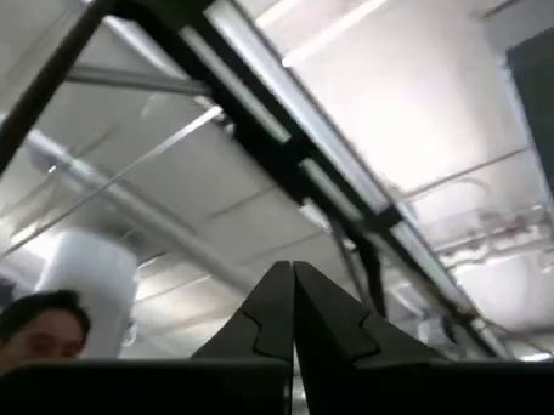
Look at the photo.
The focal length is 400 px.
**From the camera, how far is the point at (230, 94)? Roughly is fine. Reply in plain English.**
Around 0.7 metres.

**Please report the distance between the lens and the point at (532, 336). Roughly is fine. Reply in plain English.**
Maybe 3.6 metres.

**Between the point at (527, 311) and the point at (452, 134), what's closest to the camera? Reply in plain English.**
The point at (452, 134) sits closer.

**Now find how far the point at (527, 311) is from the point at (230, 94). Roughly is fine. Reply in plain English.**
Just about 3.6 metres.

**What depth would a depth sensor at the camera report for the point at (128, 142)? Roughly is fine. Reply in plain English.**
2.3 metres or so.

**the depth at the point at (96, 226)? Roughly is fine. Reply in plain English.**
Depth: 3.0 metres.

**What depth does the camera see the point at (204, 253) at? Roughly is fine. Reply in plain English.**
Around 3.0 metres.

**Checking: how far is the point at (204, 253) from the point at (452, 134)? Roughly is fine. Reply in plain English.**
Around 1.9 metres, point to point.

